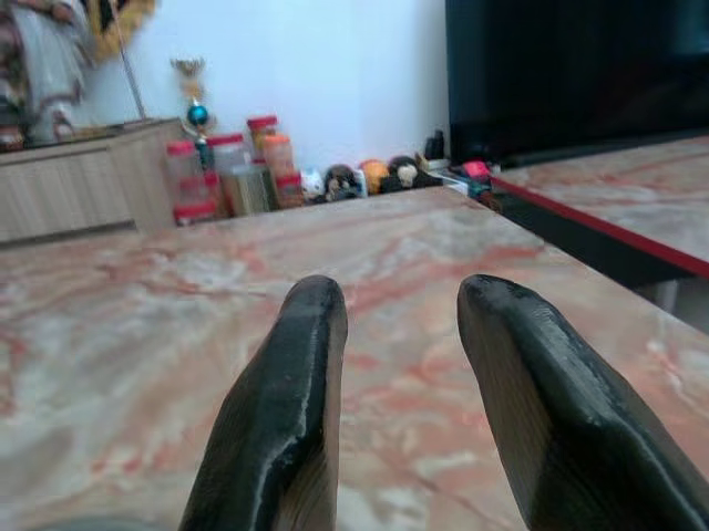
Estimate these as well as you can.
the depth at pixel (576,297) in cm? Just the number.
41.7
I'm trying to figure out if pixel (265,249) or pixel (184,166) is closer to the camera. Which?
pixel (265,249)
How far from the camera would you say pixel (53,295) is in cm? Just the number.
59.6
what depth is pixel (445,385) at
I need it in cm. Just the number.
32.7
